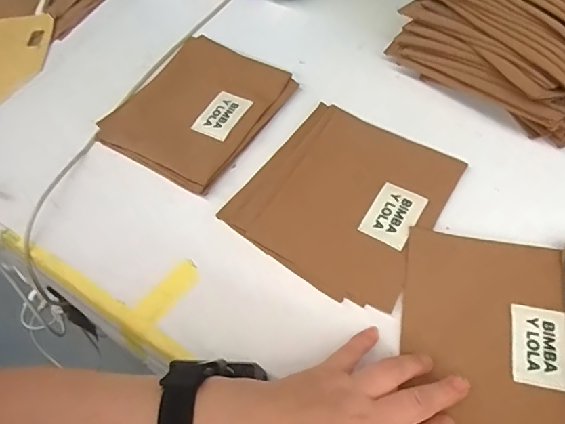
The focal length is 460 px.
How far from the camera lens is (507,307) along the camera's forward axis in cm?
37.3

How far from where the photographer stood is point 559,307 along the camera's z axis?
369 millimetres

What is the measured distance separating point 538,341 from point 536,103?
0.671 ft

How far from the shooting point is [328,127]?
1.551ft

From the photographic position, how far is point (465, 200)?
0.427 m

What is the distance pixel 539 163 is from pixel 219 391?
36.7cm

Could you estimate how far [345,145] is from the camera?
0.455 m

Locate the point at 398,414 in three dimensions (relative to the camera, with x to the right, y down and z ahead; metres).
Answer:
(0.074, 0.130, 0.304)

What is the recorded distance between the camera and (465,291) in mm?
383

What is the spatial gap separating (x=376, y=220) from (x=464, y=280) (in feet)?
0.283

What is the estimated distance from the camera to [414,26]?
48.2 cm

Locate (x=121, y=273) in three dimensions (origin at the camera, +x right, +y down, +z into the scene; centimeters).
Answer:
(-14.7, 5.6, 41.8)

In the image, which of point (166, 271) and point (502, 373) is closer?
point (502, 373)

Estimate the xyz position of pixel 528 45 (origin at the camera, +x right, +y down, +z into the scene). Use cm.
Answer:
(21.3, -14.5, 40.9)

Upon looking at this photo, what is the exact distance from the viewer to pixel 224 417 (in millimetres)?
266

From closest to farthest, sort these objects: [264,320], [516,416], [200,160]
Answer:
[516,416], [264,320], [200,160]

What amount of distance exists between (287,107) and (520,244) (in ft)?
0.841

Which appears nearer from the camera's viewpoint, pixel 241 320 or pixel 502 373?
pixel 502 373

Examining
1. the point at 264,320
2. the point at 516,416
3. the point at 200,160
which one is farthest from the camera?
the point at 200,160

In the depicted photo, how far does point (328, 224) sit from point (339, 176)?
51 mm

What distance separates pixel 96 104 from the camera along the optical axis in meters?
0.501

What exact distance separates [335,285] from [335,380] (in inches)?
3.73

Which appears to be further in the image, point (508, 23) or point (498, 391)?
point (508, 23)
